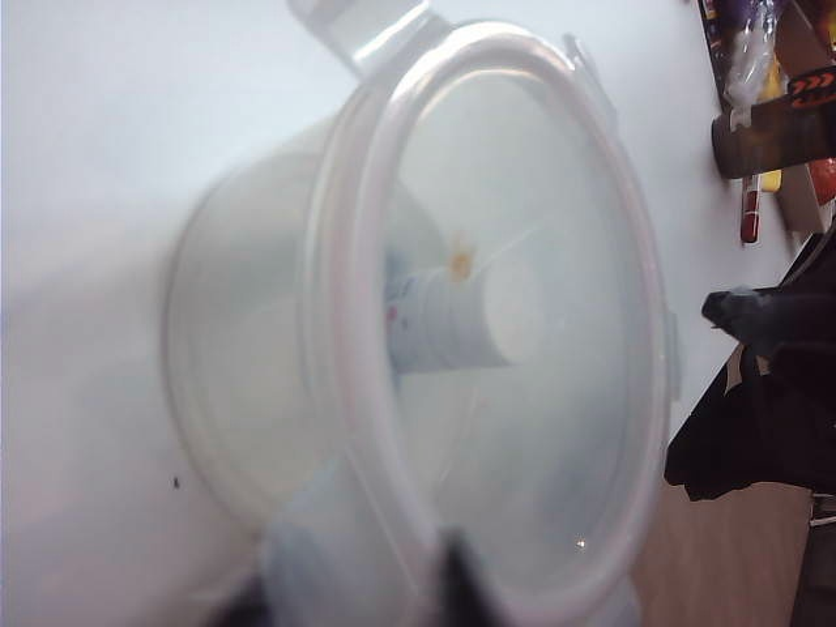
How should the TCP move vertically in its camera image, up or down, to point straight at the blurred lid at (342, 367)?
Answer: Up
How far off is the bottle at (451, 328) from the hand's fingertips?
Answer: 3.4in
Report the depth value at the blurred lid at (342, 367).
Answer: 4.1in
